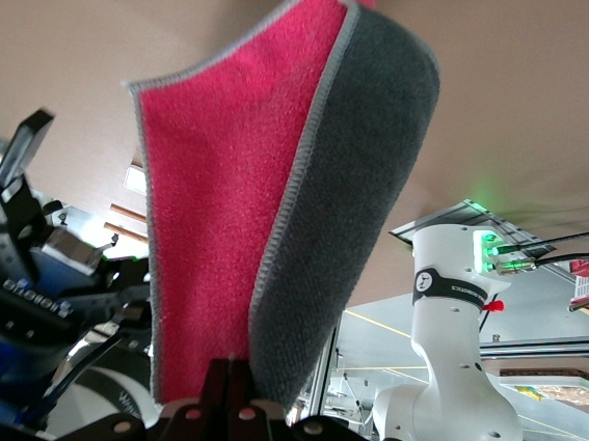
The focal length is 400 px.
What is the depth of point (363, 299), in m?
1.250
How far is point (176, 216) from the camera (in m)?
0.195
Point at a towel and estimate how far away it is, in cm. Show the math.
Location: (220, 216)
Edges: (147, 208), (402, 188)
Size in the image = sqrt((402 - 147)**2 + (208 - 188)**2) = 256 px
Actual size ~ 11.9 cm
Distance from the camera = focal length * actual size / size in the image = 400 * 11.9 / 256 = 18.6 cm
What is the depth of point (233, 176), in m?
0.192
